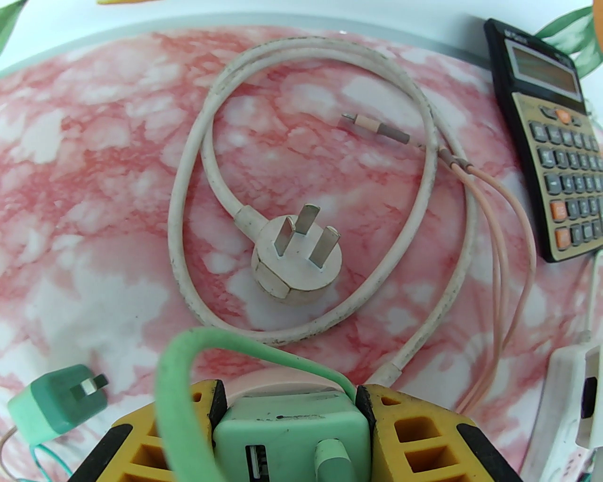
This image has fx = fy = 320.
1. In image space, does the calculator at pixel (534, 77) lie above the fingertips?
Yes
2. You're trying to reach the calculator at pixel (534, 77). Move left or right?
Right
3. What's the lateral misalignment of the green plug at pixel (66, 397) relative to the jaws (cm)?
Left: 9.1 centimetres
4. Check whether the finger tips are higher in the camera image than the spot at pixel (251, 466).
Yes
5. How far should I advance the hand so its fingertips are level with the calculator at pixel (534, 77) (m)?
~0.131 metres
